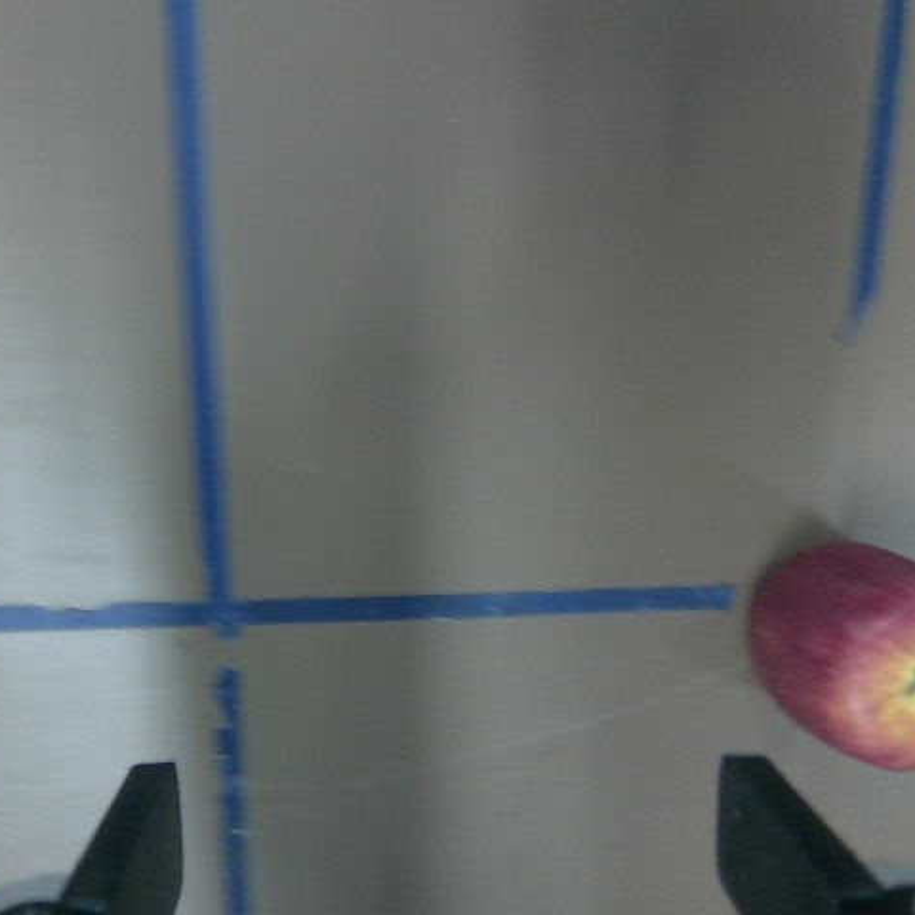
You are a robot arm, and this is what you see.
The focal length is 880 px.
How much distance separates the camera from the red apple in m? ~0.299 metres
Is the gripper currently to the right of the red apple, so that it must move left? no
